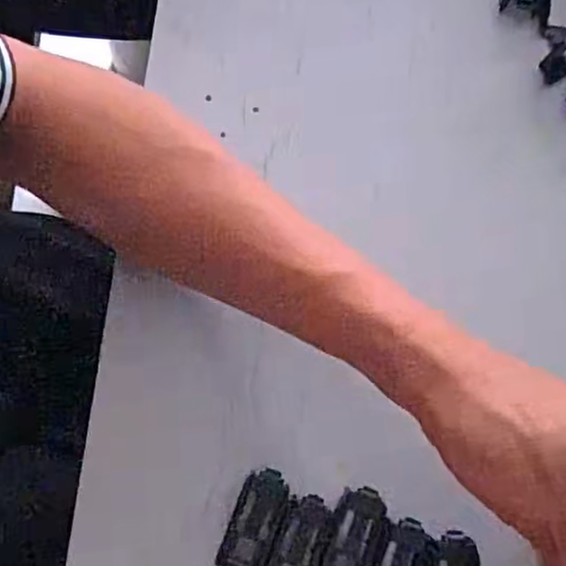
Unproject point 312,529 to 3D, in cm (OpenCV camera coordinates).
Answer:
(1.3, 11.3, 29.1)

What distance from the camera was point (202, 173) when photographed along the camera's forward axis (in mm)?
253

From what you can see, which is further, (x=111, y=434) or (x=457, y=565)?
(x=111, y=434)

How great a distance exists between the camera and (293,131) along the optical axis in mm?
416

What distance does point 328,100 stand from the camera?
410mm

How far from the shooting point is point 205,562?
317mm

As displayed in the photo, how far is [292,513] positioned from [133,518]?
0.277 ft

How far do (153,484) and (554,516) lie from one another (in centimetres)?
19.0

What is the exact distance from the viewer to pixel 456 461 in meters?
0.229

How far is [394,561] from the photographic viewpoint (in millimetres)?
290

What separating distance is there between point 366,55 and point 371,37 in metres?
0.011

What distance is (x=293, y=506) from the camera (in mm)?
294

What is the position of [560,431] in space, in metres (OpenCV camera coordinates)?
(0.092, 0.049, 0.217)

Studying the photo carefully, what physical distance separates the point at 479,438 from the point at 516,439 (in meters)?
0.012

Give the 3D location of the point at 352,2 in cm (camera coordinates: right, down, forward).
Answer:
(4.2, -17.4, 39.9)

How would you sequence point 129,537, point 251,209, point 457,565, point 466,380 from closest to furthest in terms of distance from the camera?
1. point 466,380
2. point 251,209
3. point 457,565
4. point 129,537

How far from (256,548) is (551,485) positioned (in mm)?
136

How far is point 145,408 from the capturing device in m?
0.323

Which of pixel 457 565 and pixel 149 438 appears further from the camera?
pixel 149 438

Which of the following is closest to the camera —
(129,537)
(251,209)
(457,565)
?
(251,209)

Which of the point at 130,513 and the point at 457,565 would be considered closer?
the point at 457,565

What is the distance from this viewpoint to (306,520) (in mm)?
292

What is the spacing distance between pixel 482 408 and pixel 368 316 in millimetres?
50
